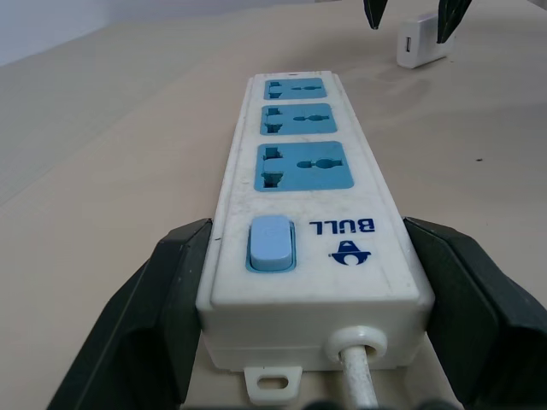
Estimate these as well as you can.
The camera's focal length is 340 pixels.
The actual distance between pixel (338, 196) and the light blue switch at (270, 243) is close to 3.2cm.
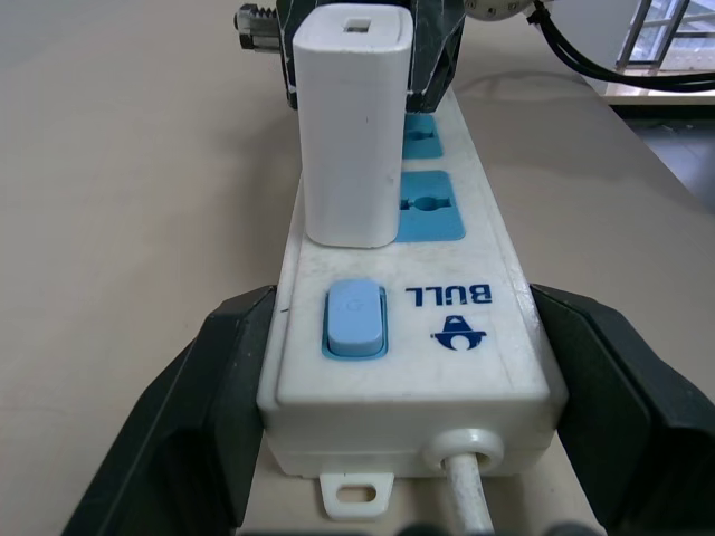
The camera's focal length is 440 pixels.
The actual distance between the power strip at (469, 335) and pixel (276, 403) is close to 4.0cm.
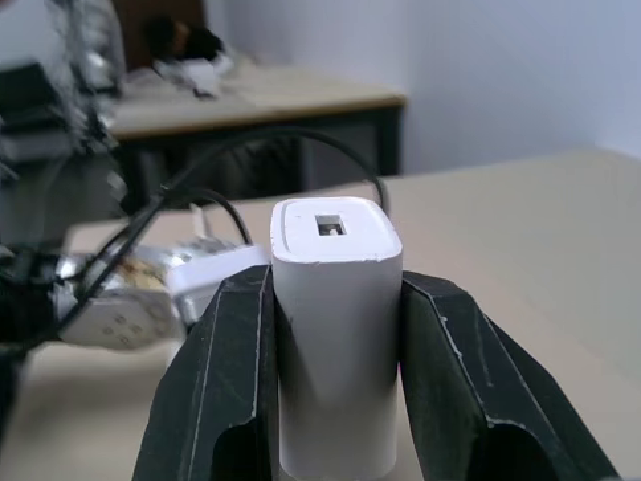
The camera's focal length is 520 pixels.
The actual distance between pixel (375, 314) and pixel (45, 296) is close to 27.0cm.
